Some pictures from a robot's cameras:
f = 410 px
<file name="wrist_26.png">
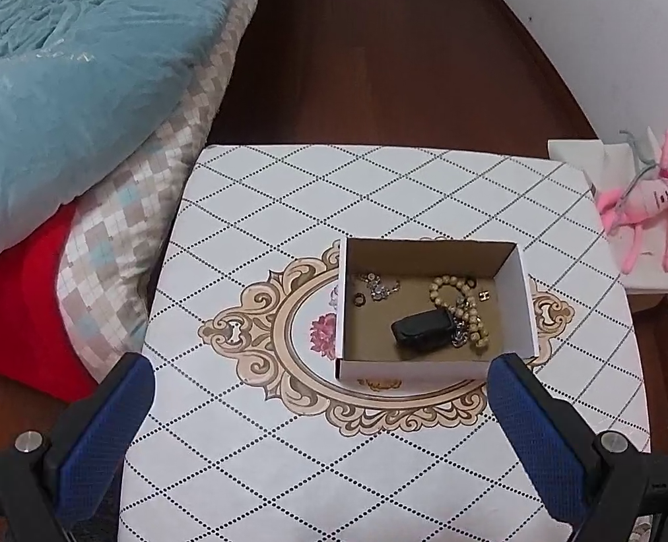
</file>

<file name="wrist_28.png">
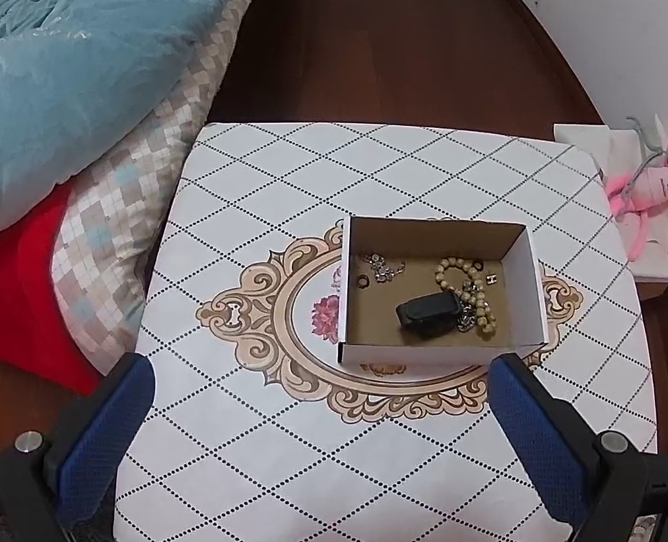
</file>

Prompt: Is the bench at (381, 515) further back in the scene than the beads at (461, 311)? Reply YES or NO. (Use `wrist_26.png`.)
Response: NO.

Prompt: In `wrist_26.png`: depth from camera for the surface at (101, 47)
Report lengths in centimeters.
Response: Around 41.5cm.

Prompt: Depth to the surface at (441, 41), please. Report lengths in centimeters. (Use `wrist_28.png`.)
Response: Looks like 132.1cm.

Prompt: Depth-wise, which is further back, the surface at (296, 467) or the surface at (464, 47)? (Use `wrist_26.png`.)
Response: The surface at (464, 47), by depth.

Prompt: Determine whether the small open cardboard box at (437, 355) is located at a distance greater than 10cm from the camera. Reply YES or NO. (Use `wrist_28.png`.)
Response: YES.

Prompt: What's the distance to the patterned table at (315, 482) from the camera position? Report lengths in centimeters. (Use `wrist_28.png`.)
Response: Roughly 32.3cm from the viewpoint.

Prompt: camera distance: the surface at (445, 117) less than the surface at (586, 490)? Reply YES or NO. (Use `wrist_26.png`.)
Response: NO.

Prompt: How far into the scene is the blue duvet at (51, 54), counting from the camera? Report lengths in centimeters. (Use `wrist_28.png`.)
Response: The depth is 34.7cm.

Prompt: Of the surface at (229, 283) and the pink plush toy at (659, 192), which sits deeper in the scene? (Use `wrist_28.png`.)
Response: The pink plush toy at (659, 192) is more distant.

